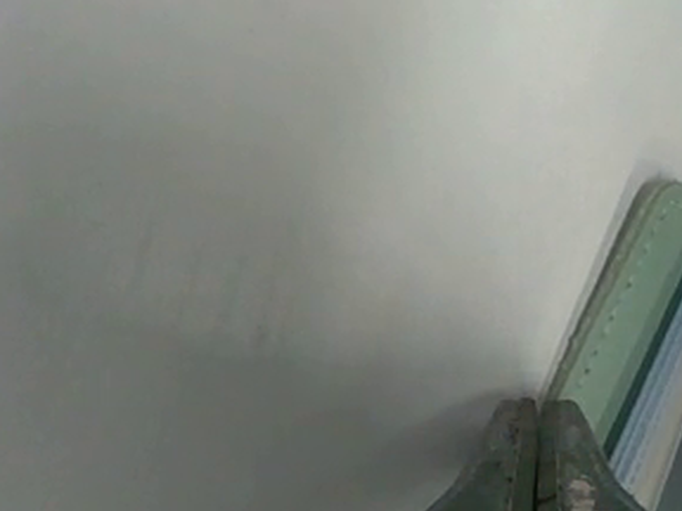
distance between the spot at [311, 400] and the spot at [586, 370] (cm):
4
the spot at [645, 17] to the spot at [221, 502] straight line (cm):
9
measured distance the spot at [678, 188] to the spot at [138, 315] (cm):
8
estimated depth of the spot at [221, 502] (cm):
13
